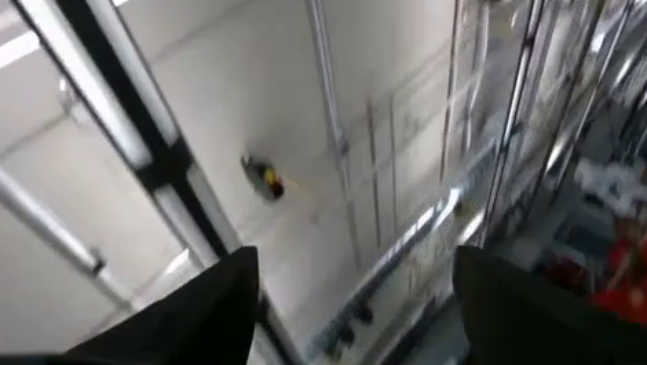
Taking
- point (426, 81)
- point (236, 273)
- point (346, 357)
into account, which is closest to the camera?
point (236, 273)

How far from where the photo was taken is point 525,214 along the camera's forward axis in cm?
481.8

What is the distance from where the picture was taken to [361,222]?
3783 millimetres

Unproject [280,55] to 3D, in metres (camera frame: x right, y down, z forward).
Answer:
(-0.234, -0.680, 2.401)

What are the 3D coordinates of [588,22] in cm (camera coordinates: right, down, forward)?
(206.2, -124.4, 352.3)

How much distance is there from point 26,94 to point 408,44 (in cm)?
232.3

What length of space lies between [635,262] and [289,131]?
2230 millimetres

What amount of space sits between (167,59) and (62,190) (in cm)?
73.9

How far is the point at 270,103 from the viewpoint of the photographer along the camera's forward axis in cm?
251.1

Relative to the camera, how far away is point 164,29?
6.181 feet

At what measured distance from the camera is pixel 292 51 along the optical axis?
2.446 metres

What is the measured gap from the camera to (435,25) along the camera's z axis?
10.482 ft

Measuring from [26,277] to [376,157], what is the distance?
2.413m

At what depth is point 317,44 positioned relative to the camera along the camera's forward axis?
2544 mm

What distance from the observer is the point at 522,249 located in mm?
4738

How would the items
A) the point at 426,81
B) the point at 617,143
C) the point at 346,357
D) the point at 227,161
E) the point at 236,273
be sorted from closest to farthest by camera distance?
1. the point at 236,273
2. the point at 227,161
3. the point at 426,81
4. the point at 617,143
5. the point at 346,357

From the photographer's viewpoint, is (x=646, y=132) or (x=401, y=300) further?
(x=401, y=300)

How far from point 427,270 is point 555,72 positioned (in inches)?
90.79

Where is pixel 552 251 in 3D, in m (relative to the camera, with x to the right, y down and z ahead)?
(2.317, 0.697, 4.559)

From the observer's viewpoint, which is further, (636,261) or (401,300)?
(401,300)

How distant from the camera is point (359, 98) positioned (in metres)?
3.024

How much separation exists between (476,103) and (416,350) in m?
2.521

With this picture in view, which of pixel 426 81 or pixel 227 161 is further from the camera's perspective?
pixel 426 81
